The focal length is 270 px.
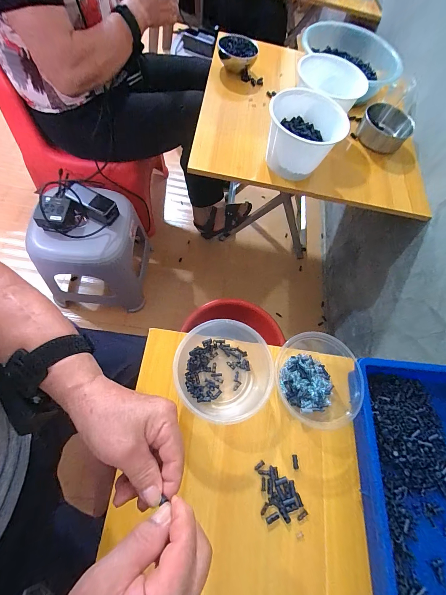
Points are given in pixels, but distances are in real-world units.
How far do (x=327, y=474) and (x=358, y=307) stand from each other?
0.622 meters

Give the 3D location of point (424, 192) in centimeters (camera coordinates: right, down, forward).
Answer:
(52.1, -27.1, 69.9)

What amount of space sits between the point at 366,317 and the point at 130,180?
896mm

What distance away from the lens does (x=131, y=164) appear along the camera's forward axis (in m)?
0.911

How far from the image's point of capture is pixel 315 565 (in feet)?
1.172

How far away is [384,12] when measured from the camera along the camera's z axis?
1.107 meters

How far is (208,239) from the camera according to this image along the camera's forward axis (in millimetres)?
1153

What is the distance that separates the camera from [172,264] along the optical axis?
3.663ft

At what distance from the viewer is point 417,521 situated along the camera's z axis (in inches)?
15.20

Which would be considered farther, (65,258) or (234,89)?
(234,89)

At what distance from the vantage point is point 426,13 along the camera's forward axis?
86.2 cm

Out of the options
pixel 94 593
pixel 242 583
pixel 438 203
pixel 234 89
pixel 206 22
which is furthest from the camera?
pixel 206 22

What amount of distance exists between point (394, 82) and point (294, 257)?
62.9 centimetres

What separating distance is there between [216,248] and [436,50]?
35.75 inches

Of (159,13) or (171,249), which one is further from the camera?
(171,249)

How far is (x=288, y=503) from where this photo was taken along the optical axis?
0.377 meters

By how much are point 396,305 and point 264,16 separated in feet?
4.675

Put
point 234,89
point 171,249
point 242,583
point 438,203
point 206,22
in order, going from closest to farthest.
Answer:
point 242,583 → point 438,203 → point 234,89 → point 171,249 → point 206,22

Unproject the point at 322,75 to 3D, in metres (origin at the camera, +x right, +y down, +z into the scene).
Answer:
(0.251, -0.563, 0.685)

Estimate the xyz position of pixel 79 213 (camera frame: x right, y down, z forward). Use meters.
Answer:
(-0.401, -0.234, 0.756)

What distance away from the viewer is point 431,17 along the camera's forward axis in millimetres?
832

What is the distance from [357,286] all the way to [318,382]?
2.065 feet
